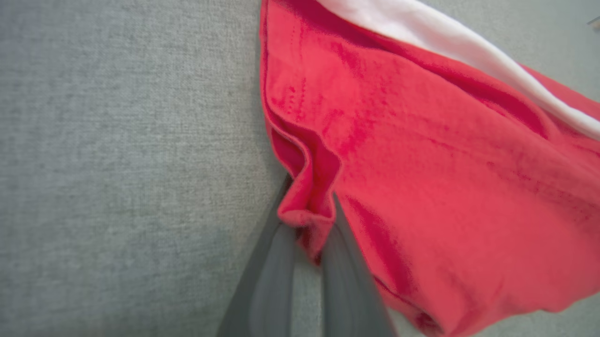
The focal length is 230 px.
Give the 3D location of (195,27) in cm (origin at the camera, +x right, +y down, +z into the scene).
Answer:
(-4.7, -6.1, 10.3)

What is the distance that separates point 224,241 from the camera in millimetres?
86

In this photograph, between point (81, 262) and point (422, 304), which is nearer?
point (81, 262)

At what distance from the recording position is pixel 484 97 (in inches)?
5.32

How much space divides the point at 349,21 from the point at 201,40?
72 millimetres

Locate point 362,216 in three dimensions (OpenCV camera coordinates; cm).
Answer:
(2.7, 2.4, 9.6)

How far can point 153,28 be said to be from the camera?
9.6cm

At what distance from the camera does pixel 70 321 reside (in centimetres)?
6.7

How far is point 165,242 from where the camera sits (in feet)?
0.261

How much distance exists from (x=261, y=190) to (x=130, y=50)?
79mm

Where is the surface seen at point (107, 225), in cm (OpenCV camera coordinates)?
(-6.6, 2.2, 7.5)

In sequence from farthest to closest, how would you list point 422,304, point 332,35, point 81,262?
point 332,35
point 422,304
point 81,262

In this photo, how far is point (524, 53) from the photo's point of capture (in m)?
0.195

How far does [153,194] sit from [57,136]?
0.129ft

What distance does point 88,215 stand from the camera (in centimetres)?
7.4

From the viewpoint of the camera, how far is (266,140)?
0.325ft

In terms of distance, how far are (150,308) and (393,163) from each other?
114 millimetres

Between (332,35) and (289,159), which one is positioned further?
(332,35)

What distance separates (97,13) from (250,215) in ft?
0.350

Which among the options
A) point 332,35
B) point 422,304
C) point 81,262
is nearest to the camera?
point 81,262

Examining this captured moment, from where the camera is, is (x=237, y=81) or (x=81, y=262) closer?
(x=81, y=262)

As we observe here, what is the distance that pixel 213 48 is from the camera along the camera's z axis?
103mm

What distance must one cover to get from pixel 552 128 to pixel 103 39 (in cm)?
25.1
